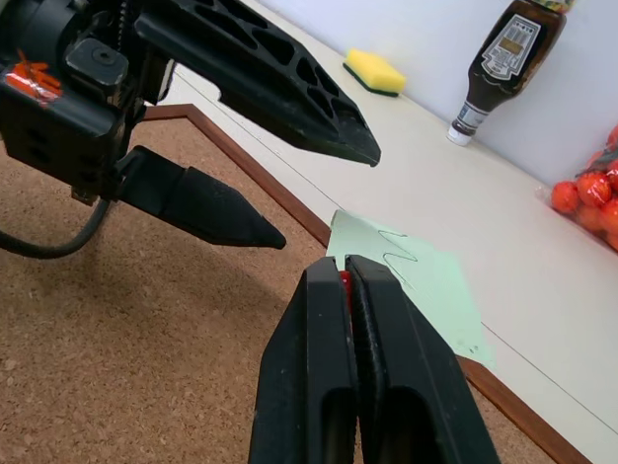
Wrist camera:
The segment joining the surface at [177, 207] and the surface at [159, 203] has a length of 0.8 centimeters.
The estimated distance from the surface at [586, 457] to the surface at [528, 409] is 5.2 centimeters.
The z-distance from the camera to the surface at [73, 305] is 17.3 centimeters.
